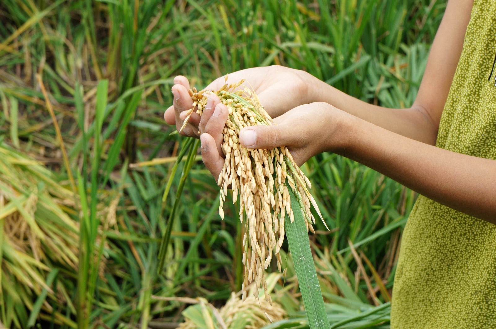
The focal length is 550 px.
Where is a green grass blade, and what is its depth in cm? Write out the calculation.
Pixel: (176, 203)
Opposite edges: (157, 269), (197, 140)
Apparent size = √((197 - 157)² + (269 - 140)²) = 135 px
Physical size ≈ 15.0 cm
Distance = focal length · physical size / apparent size = 550 · 15.0 / 135 = 61.1 cm
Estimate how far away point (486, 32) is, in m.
0.506
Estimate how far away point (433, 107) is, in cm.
62.2
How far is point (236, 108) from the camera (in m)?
0.526
